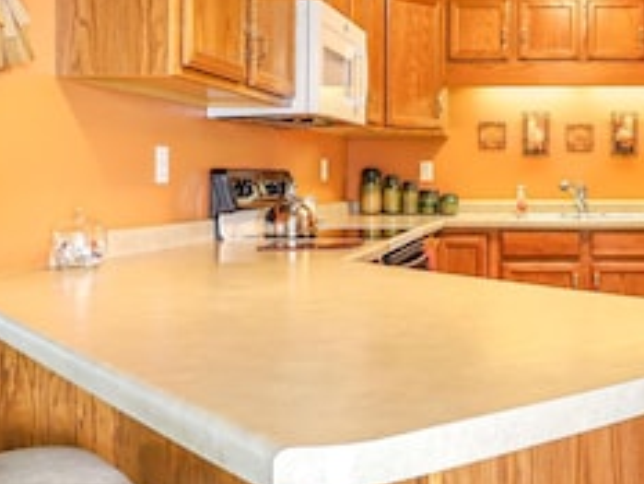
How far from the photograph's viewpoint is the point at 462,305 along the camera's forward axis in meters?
1.57

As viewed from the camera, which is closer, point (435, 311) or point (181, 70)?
point (435, 311)

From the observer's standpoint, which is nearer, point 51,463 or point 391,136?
point 51,463

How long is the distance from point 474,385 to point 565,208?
425cm

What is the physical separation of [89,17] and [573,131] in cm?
337

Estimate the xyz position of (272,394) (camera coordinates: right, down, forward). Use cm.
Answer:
(-5, 16, 99)

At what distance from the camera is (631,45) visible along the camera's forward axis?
470cm

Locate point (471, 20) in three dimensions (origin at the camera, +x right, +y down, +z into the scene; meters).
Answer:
(0.82, -1.20, 4.89)

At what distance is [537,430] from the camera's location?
89 cm

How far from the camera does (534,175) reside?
16.7 feet

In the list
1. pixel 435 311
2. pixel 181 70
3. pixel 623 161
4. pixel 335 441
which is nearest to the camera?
pixel 335 441

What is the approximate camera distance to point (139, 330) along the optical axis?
1413 mm

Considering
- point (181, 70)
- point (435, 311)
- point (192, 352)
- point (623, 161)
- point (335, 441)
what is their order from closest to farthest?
point (335, 441)
point (192, 352)
point (435, 311)
point (181, 70)
point (623, 161)

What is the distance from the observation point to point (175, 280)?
2.09 meters

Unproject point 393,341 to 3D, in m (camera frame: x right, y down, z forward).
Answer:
(0.10, 0.14, 1.26)

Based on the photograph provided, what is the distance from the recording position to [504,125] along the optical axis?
5.12 metres

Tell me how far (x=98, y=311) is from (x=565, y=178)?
3.89m

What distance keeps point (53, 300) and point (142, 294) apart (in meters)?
0.16

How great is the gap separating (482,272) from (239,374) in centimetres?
349

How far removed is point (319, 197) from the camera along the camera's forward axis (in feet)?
15.7

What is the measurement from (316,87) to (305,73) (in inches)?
2.5

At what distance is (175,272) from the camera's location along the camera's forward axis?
2.28 m
